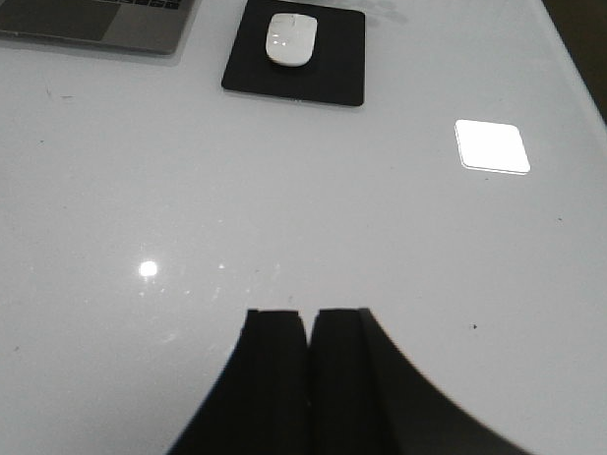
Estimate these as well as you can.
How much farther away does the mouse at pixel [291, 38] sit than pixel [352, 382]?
48.5 centimetres
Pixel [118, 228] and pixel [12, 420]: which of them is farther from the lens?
pixel [118, 228]
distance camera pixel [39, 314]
36.4 centimetres
